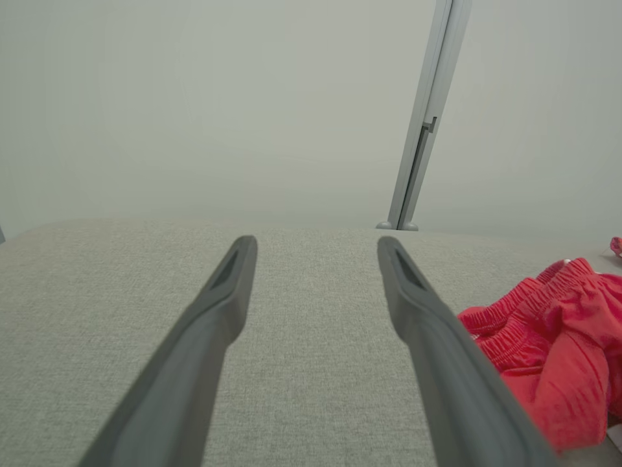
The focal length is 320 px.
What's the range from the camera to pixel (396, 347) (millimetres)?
271 mm
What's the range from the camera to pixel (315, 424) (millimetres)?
215 mm
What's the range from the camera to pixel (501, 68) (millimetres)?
628 mm
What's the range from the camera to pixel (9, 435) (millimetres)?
199 mm
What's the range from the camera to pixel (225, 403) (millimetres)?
225 mm
